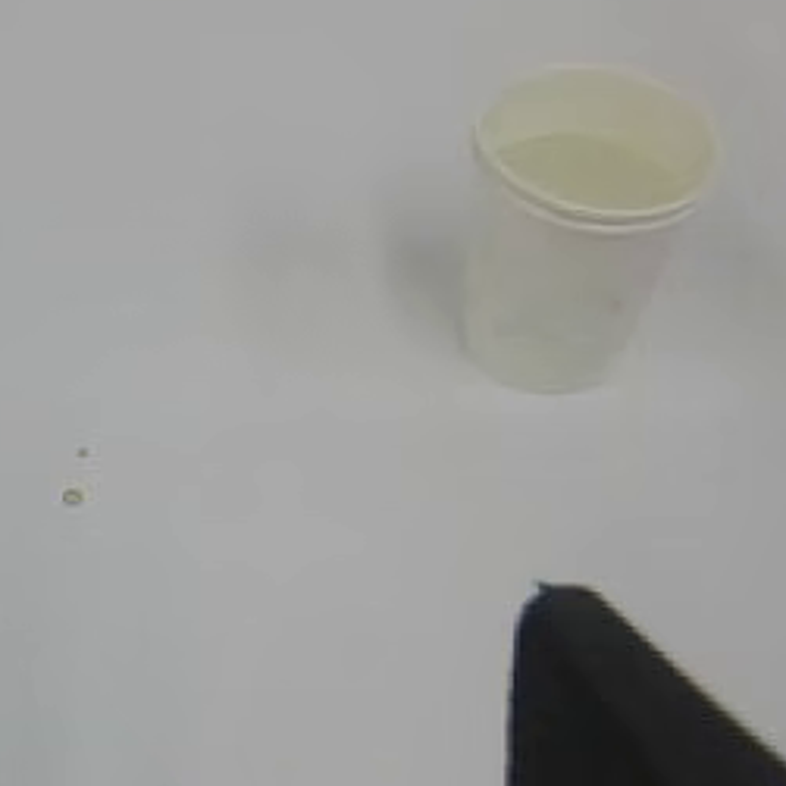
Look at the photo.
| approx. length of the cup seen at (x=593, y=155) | 10 centimeters. |
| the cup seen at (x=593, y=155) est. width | 6 centimeters. |
